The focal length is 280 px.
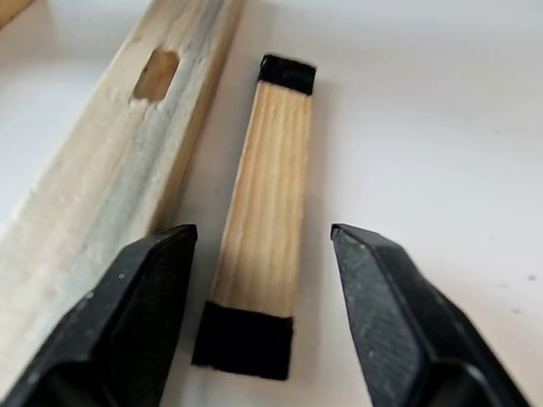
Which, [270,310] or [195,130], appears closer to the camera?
[270,310]

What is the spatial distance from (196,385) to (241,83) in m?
0.125

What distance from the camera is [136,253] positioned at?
2.81 inches

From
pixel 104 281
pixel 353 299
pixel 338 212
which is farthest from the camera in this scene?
pixel 338 212

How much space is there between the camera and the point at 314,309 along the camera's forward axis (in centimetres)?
9.2

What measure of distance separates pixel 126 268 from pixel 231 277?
0.098 ft

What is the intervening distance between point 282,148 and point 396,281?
6.6 centimetres

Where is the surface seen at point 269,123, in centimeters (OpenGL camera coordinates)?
(-0.1, 3.2, -11.5)

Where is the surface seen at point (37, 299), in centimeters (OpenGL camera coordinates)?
(-6.0, -2.5, -7.2)

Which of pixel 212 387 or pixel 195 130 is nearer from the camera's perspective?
pixel 212 387

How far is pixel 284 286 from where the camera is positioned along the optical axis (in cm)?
8.5

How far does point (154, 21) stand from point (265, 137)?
74 mm

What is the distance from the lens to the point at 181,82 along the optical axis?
0.113m

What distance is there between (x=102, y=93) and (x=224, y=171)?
0.168 ft

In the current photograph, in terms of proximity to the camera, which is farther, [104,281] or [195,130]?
[195,130]

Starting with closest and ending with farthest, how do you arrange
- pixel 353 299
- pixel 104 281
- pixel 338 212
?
pixel 104 281, pixel 353 299, pixel 338 212

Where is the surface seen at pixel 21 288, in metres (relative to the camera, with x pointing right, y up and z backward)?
(-0.065, -0.022, -0.074)

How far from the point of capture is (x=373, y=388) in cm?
6.8

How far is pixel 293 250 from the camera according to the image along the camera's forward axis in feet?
0.299

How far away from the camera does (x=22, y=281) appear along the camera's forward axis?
2.93 inches

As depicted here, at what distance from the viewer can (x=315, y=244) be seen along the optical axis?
104mm

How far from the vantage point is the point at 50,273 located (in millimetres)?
76

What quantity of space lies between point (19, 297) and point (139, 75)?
85mm
